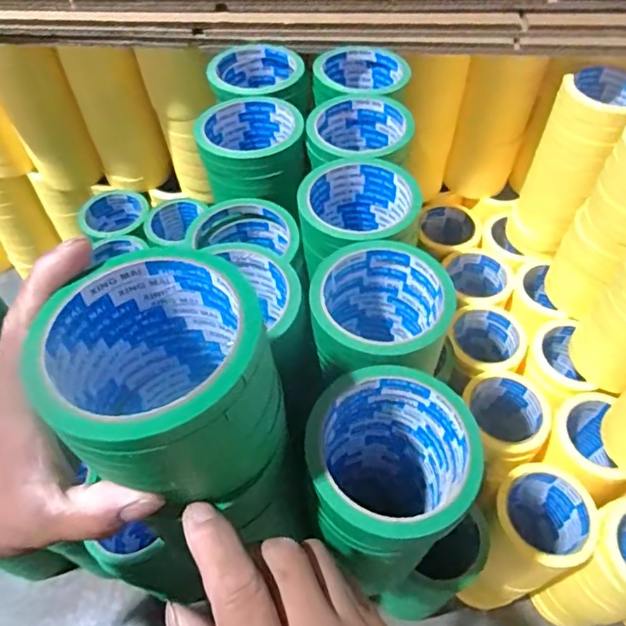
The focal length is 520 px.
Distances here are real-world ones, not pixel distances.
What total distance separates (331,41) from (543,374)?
0.44m

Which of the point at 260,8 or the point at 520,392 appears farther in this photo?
the point at 520,392

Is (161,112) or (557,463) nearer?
(557,463)

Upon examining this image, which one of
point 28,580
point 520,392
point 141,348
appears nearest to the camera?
point 141,348

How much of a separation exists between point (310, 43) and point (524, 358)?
0.43 metres

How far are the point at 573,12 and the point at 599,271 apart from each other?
0.27m

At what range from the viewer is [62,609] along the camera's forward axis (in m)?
0.67

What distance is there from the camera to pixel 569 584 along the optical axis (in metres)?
0.57

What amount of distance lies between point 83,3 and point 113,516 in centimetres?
52.4

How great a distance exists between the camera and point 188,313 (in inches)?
10.52

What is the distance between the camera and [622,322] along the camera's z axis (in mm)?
521

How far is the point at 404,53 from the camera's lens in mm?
543

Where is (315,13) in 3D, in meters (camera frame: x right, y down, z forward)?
(0.003, -0.309, 0.530)

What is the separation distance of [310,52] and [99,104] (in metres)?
0.29

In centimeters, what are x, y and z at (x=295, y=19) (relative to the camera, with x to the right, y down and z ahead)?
(-1.8, -30.5, 53.4)

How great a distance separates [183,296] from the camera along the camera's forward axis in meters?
0.26

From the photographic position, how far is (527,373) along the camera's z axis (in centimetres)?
60.4

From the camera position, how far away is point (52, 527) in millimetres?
235

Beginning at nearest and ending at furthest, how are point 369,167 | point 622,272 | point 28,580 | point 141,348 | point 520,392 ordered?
point 141,348 → point 369,167 → point 622,272 → point 520,392 → point 28,580

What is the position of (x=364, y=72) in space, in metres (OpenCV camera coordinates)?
(0.055, -0.259, 0.551)

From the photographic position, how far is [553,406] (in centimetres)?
57.5

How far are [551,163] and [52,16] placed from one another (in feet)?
1.90

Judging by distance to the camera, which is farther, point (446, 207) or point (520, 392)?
point (446, 207)
